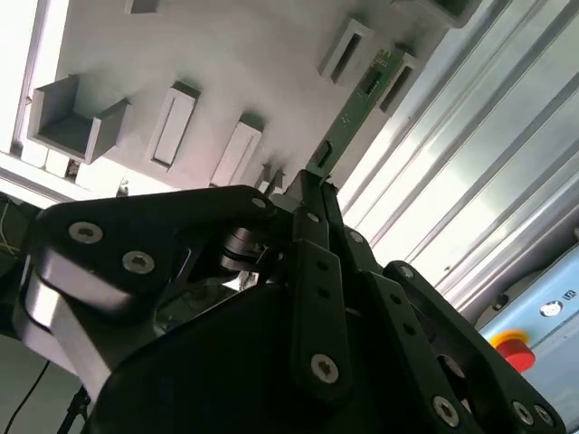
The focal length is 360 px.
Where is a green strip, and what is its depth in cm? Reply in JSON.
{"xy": [386, 63], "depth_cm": 15.4}
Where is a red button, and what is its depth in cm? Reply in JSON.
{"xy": [513, 350], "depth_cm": 30.2}
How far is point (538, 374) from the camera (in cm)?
35.7
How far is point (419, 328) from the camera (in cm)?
8.6
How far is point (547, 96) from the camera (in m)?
0.249
